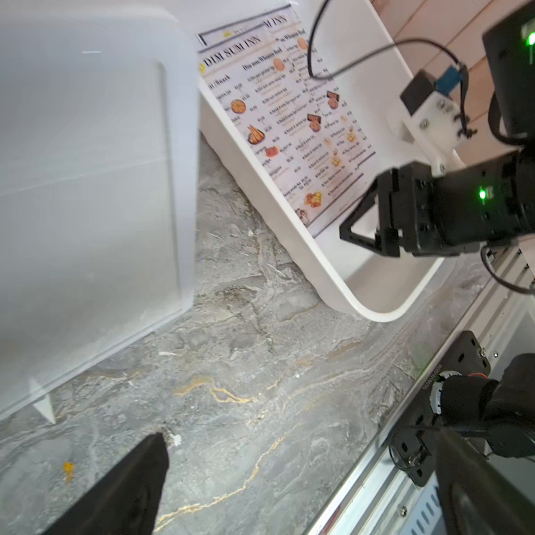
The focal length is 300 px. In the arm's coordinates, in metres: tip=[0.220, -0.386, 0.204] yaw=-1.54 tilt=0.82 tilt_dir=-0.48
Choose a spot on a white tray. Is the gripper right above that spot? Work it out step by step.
White tray: at (344, 262)
Spot straight below the gripper: (198, 383)
Error right in the picture ≈ 0.155 m
Error up in the picture ≈ 0.116 m
Picture right, in the arm's axes = (cos(yaw), sin(yaw)) = (cos(-1.54), sin(-1.54)) = (0.031, -1.000)
Picture up, in the arm's axes = (-sin(yaw), cos(yaw)) = (1.000, 0.031)
Move = error right * picture right + error up * picture up = 0.155 * (0.031, -1.000) + 0.116 * (1.000, 0.031) = (0.121, -0.151) m
New position = tip + move = (0.220, -0.386) + (0.121, -0.151) = (0.341, -0.537) m
Distance to move = sqrt(0.121^2 + (-0.151)^2) = 0.193 m
Lined up (within 0.02 m)? 0.193 >= 0.02, so no
